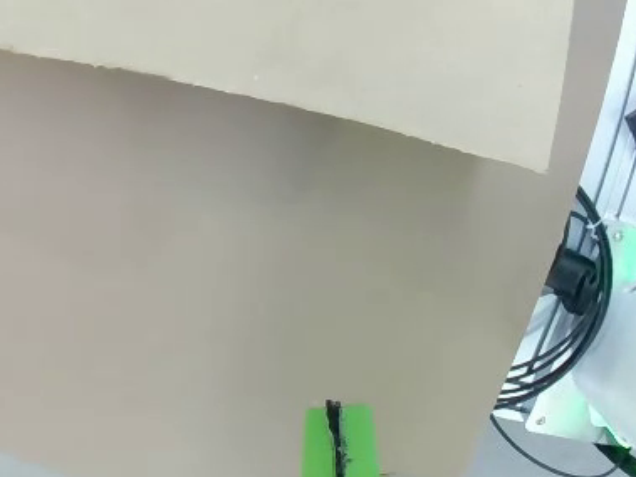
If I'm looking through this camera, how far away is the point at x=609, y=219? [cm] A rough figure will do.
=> Approximately 55 cm.
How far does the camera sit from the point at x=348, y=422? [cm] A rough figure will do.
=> Approximately 14 cm.
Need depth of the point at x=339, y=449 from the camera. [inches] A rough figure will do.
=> Approximately 5 in.
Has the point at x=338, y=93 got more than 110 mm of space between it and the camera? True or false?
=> True.
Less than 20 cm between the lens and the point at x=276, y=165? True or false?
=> False.
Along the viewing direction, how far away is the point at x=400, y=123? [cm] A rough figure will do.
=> Approximately 26 cm.
